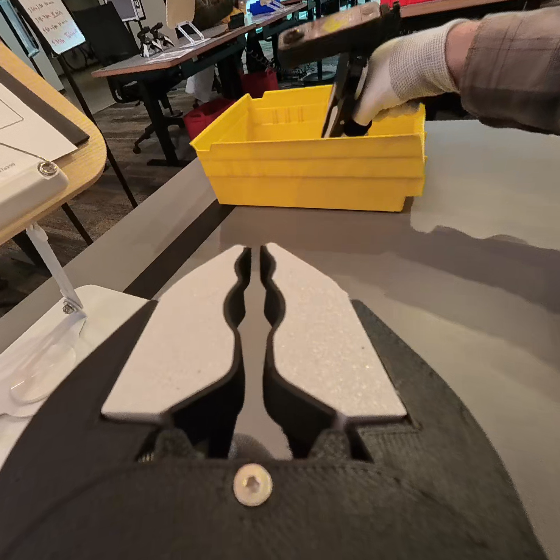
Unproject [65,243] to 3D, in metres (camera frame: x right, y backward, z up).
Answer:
(-1.394, -1.844, 0.237)

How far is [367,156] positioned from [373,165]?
0.015m

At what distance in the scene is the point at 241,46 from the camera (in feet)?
8.002

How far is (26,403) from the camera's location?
26.4 cm

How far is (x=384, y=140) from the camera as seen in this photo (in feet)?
1.090

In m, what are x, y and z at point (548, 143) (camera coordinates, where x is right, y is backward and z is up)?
(0.382, -0.472, 0.198)

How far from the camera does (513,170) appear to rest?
0.436 metres

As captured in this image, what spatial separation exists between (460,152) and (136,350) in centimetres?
55.7

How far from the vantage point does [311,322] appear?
0.285ft

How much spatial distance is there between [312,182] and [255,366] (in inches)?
9.72

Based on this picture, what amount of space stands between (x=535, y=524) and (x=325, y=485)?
0.219 m

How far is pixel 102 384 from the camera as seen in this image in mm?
66

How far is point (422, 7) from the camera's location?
4.104 ft

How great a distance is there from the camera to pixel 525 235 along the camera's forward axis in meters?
0.348

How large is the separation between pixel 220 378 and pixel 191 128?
2850 mm

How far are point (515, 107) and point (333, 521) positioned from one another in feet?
1.235

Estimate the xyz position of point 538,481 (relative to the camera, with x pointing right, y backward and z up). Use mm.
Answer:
(154, -201, -121)

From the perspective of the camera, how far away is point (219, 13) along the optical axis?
2.601 m
